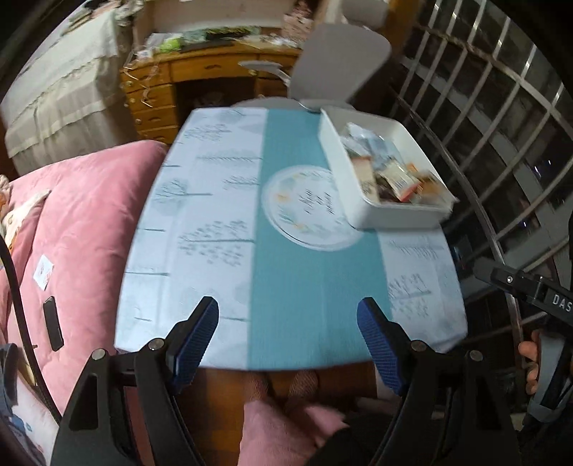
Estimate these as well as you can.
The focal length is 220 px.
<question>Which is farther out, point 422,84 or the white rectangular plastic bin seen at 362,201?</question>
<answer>point 422,84</answer>
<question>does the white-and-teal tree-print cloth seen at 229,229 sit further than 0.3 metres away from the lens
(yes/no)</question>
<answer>yes</answer>
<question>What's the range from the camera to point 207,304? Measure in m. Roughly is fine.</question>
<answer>0.10 metres</answer>
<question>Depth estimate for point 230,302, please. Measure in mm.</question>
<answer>312 millimetres</answer>
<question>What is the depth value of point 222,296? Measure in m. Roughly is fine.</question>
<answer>0.31 metres</answer>
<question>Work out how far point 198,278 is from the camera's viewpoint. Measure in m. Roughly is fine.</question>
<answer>0.32 metres</answer>
